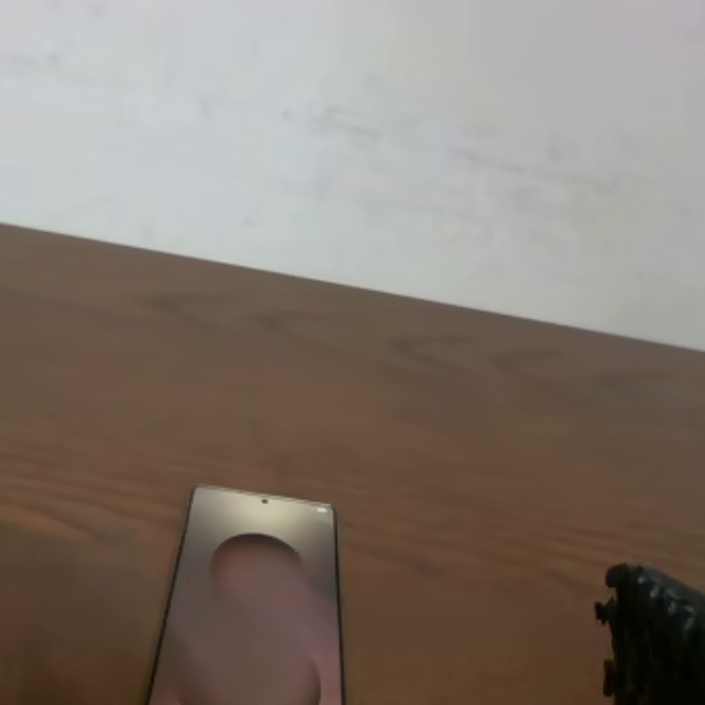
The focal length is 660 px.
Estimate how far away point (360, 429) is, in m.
0.436
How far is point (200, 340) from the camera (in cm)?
48.6
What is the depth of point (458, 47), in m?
0.533
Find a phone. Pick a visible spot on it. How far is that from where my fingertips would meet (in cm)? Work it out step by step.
Where the fingertips would meet: at (292, 600), depth ≈ 9.5 cm
Phone: at (246, 677), depth ≈ 26.9 cm
Forward = object depth − fingertip depth = 26.9 − 9.5 = 17.4 cm
Right of the fingertips ≈ -2.1 cm
Down from the fingertips ≈ 9.3 cm
Straight-line distance = √(forward² + right² + down²) = √(17.4² + (-2.1)² + 9.3²) = 19.8 cm
